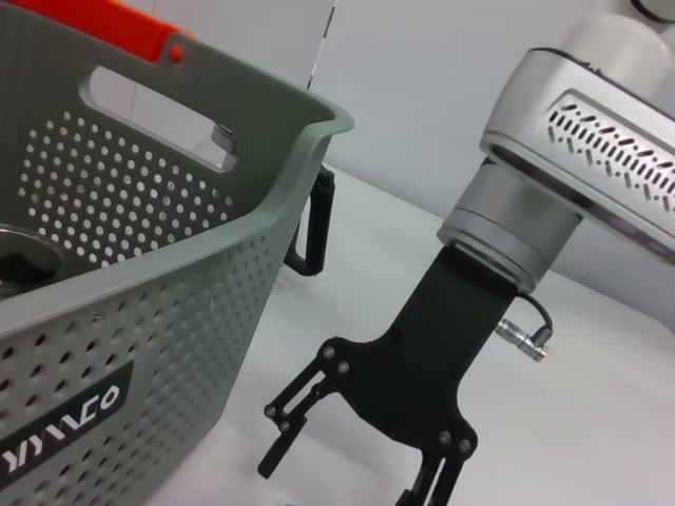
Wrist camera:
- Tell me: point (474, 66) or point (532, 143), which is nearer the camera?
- point (532, 143)
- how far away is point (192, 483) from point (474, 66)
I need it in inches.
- 27.5 inches
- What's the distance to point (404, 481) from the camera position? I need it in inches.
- 15.2 inches
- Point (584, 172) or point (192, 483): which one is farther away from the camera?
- point (192, 483)
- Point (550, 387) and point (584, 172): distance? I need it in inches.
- 13.7 inches
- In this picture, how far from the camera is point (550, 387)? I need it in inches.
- 22.1 inches
